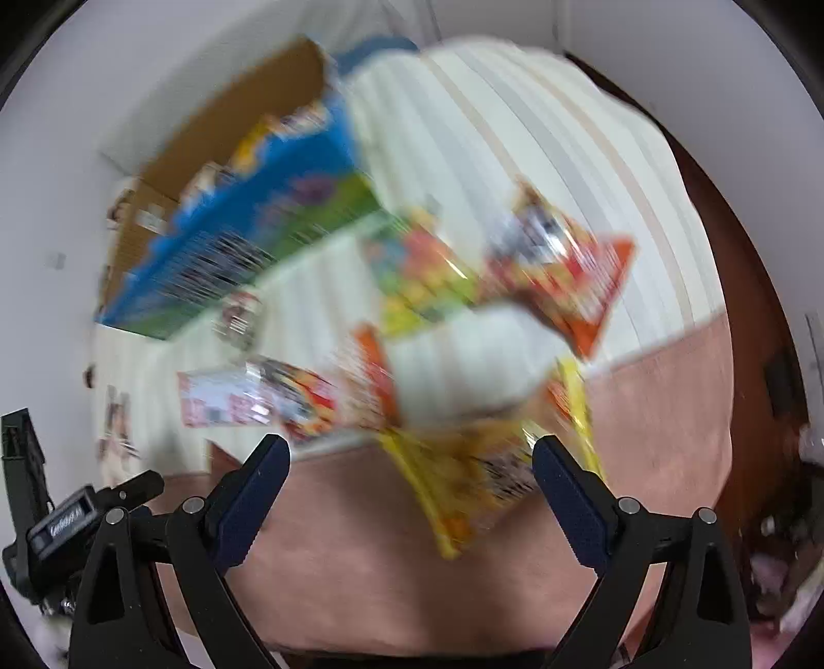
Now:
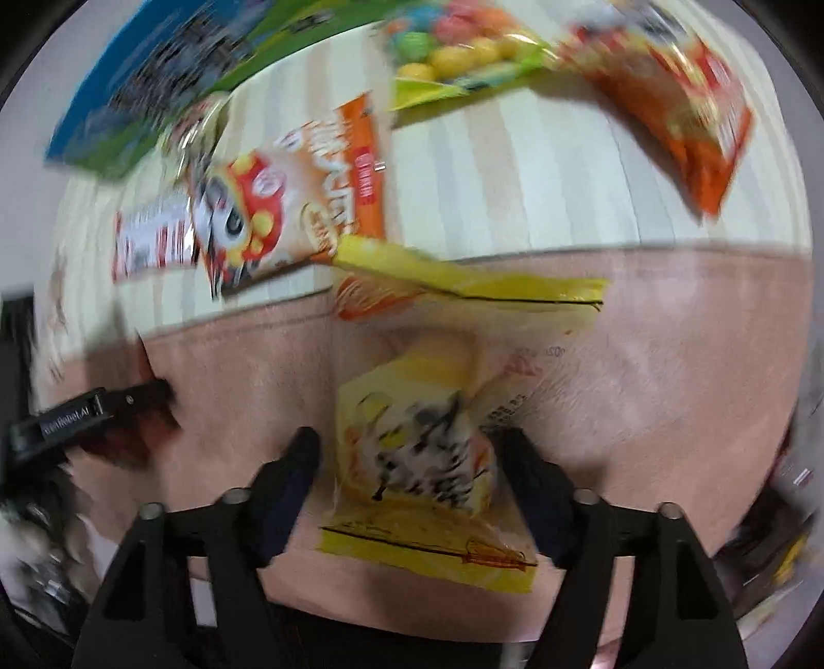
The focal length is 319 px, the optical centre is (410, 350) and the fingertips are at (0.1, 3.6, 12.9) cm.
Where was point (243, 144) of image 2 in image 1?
[288, 340]
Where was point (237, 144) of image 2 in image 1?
[282, 336]
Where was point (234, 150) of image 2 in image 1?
[280, 341]
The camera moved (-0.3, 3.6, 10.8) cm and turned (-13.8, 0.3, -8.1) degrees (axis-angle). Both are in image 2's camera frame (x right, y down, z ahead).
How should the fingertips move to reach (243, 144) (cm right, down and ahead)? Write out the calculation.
Match in image 1: (288, 340)
Lens distortion: too large to triangulate
Depth ≈ 13.4 cm
Right of the camera ≈ -9.4 cm
Down from the camera ≈ -11.6 cm
Offset = (right, down, depth) - fingertips = (-9.4, -11.6, 13.4) - (0.1, 3.6, 12.9) = (-9.5, -15.2, 0.5) cm
Between the fingers? no
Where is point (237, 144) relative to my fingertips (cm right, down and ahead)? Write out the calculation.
Match in image 1: (282, 336)
Lens distortion: too large to triangulate
Depth ≈ 13.5 cm
Right of the camera ≈ -10.0 cm
Down from the camera ≈ -11.9 cm
Offset = (right, down, depth) - fingertips = (-10.0, -11.9, 13.5) - (0.1, 3.6, 12.9) = (-10.1, -15.5, 0.6) cm
Between the fingers? no
